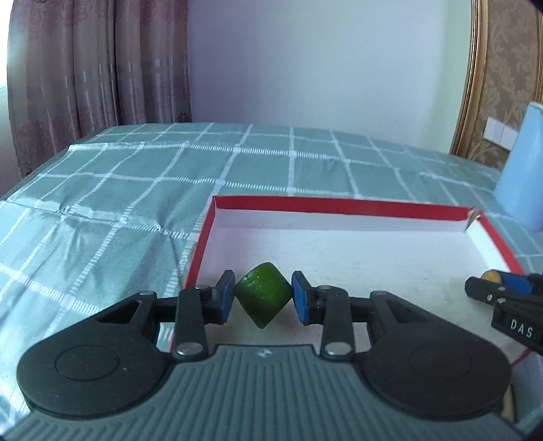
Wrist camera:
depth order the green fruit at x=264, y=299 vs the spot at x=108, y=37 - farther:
The spot at x=108, y=37
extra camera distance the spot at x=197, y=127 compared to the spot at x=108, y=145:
90 mm
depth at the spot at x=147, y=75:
899 mm
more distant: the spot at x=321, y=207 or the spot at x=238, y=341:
The spot at x=321, y=207
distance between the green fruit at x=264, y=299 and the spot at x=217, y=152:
308 mm
